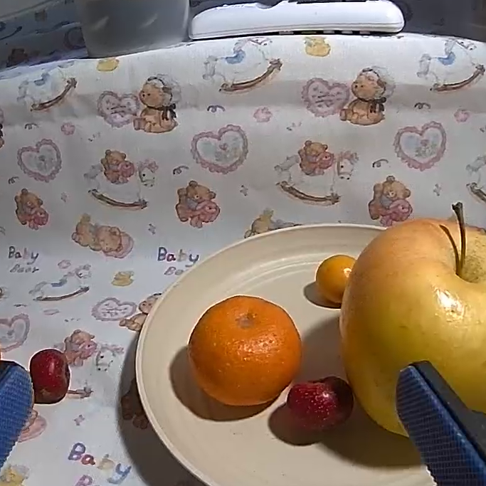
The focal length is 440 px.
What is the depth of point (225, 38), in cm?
26.6
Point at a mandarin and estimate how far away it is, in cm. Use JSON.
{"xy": [245, 346], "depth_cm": 17.5}
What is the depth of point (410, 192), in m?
0.27
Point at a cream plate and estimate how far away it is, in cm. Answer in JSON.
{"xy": [356, 474], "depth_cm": 15.3}
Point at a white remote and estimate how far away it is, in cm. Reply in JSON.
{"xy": [379, 16], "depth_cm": 23.0}
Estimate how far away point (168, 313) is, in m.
0.23
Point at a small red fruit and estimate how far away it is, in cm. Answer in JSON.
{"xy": [316, 404], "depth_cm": 16.1}
